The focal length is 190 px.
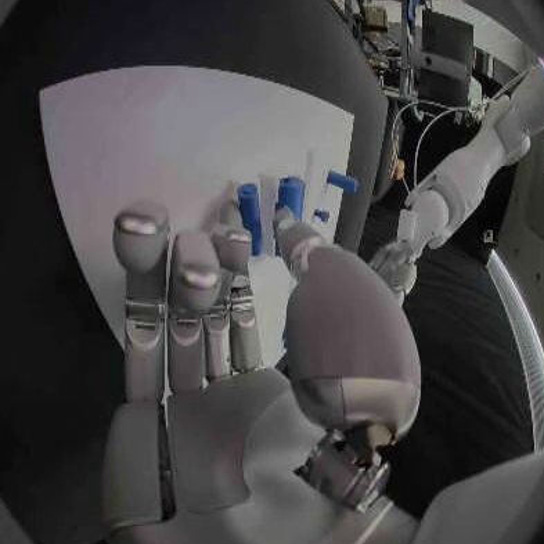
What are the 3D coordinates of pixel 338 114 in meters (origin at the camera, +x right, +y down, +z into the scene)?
(0.104, -0.190, 0.236)

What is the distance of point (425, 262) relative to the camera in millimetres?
1562

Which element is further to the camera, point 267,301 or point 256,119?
point 267,301

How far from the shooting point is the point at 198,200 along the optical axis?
0.121 meters

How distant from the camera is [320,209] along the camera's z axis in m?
0.278

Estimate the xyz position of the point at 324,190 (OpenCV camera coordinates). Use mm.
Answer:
(81, -98, 268)

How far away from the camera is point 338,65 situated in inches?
7.62

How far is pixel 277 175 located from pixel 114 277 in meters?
0.157

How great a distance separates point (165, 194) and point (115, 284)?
0.057 m

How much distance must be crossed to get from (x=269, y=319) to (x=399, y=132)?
1886 millimetres

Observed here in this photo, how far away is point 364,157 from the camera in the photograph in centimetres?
41.8

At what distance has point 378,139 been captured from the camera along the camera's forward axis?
1.616 feet

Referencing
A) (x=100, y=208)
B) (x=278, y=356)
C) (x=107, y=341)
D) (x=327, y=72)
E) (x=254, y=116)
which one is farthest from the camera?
(x=278, y=356)

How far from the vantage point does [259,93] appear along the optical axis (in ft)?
0.404

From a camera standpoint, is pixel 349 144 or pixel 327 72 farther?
pixel 349 144

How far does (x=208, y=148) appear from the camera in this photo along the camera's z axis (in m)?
0.111

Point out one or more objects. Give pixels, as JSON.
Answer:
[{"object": "upright blue cylinders", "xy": [249, 215]}]

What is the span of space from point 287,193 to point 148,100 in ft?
0.395
